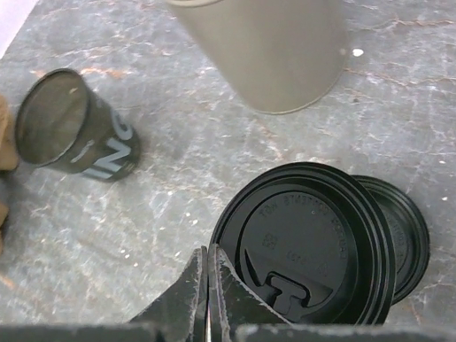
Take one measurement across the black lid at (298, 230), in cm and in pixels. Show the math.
Actual size ≈ 7.6 cm
Edges: (249, 184), (387, 313)
Size in the image = √((387 − 249)² + (313 − 184)²) = 189 px
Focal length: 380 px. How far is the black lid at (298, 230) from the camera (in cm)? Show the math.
Distance = focal length × actual size ÷ size in the image = 380 × 7.6 ÷ 189 = 15.3 cm
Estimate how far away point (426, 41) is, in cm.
28.5
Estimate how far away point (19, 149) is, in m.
0.327
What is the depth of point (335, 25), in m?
0.271
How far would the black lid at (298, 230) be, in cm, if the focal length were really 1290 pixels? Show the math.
Distance = focal length × actual size ÷ size in the image = 1290 × 7.6 ÷ 189 = 51.9 cm
